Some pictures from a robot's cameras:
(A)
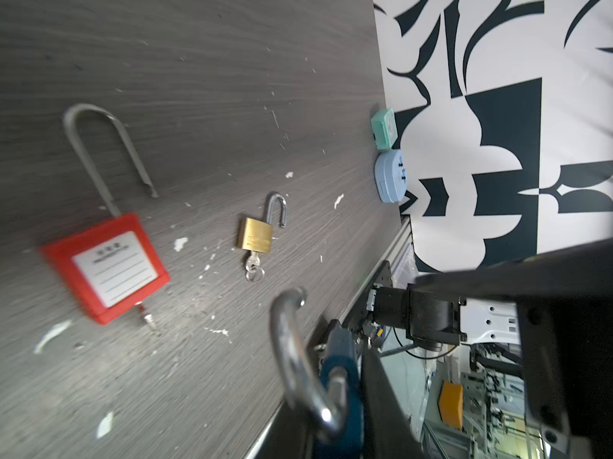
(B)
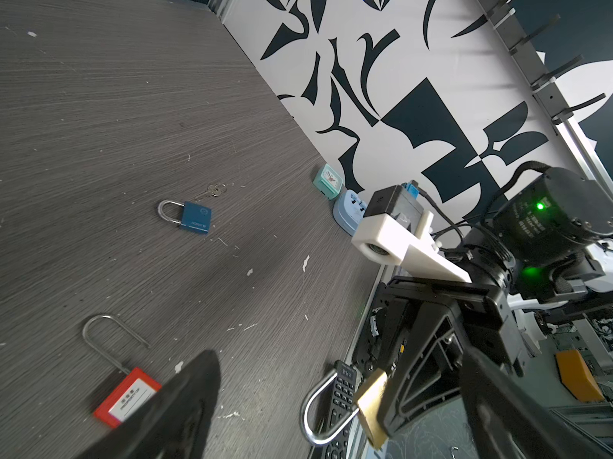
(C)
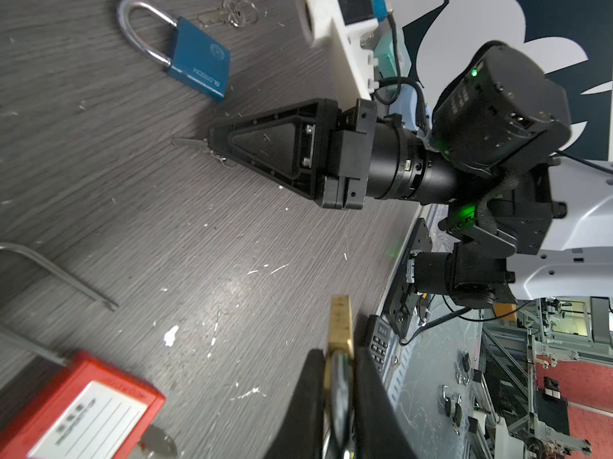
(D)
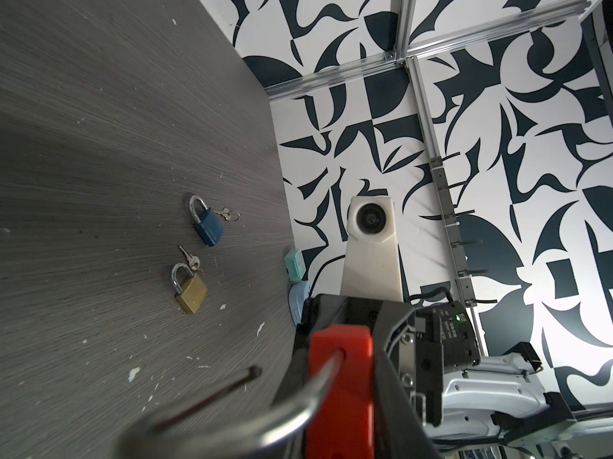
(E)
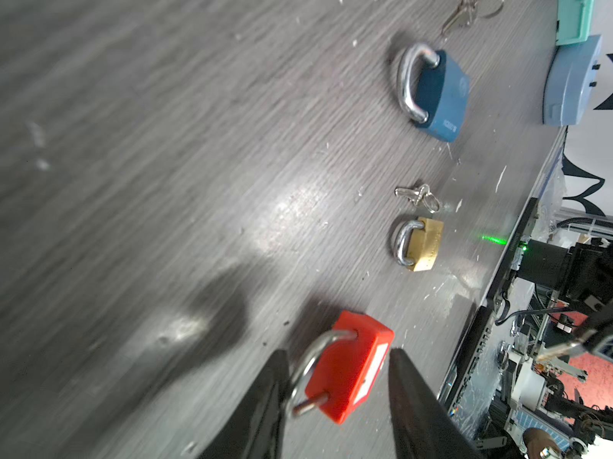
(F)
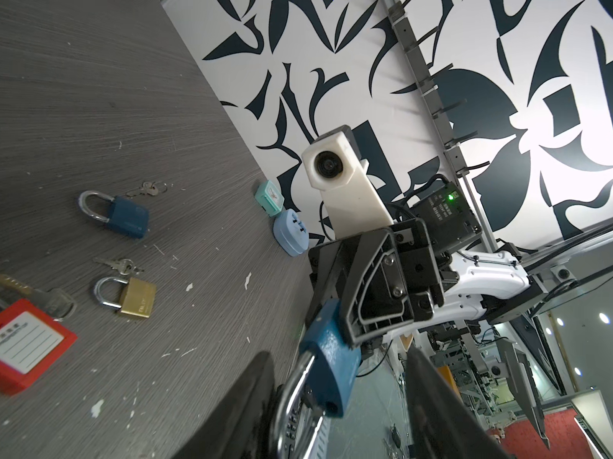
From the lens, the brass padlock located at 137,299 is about 11 inches away.
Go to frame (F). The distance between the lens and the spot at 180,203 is 16 inches.
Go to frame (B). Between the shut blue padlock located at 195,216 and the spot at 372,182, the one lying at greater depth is the spot at 372,182.
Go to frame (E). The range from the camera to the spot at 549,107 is 12 inches.
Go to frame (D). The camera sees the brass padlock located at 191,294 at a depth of 12 inches.
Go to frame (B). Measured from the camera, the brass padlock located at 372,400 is 6 inches away.
